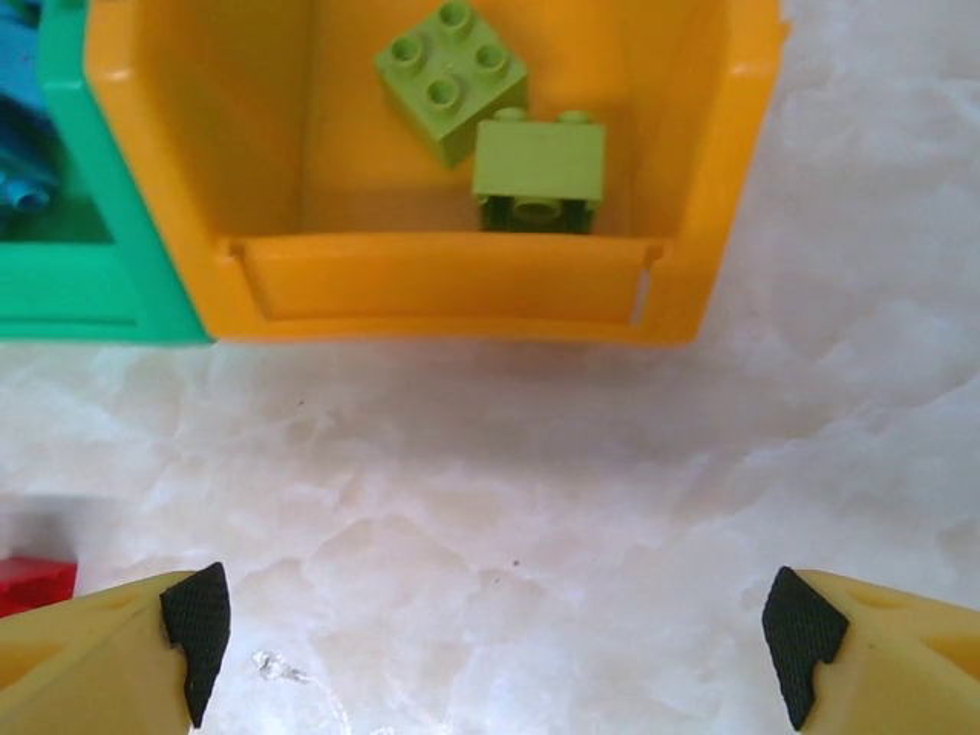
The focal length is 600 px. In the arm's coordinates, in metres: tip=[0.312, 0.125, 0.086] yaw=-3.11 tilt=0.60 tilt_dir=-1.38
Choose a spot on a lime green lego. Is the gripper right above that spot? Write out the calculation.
Lime green lego: pixel (450, 72)
Going straight down, the gripper lands at: (520, 539)
Gap right in the picture ≈ -0.017 m
Gap up in the picture ≈ 0.126 m
Picture right, in the arm's axes = (cos(yaw), sin(yaw)) = (cos(-3.11), sin(-3.11)) = (-1.000, -0.032)
Picture up, in the arm's axes = (-sin(yaw), cos(yaw)) = (0.032, -1.000)
Move = gap right * picture right + gap up * picture up = -0.017 * (-1.000, -0.032) + 0.126 * (0.032, -1.000) = (0.021, -0.125) m
New position = tip + move = (0.312, 0.125) + (0.021, -0.125) = (0.333, 0.000) m
Distance to move = sqrt(0.021^2 + (-0.125)^2) = 0.127 m
Lined up (within 0.02 m)? 0.127 >= 0.02, so no
